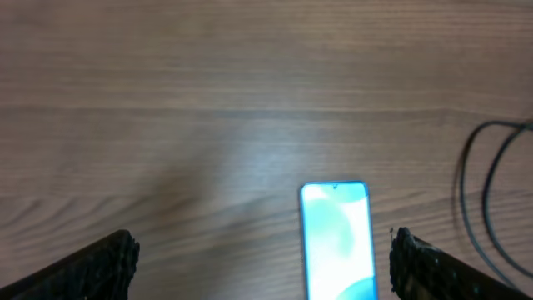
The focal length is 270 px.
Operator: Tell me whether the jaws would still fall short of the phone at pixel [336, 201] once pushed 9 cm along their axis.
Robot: yep
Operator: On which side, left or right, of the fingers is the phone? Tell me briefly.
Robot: Pretty sure it's right.
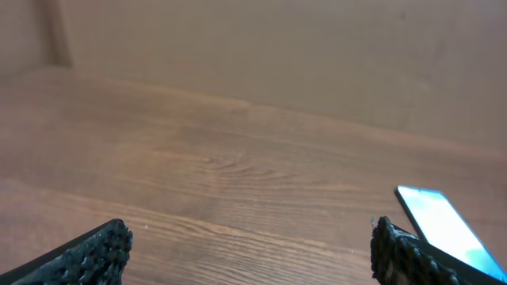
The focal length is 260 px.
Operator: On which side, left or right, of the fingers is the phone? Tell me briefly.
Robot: Pretty sure it's right.
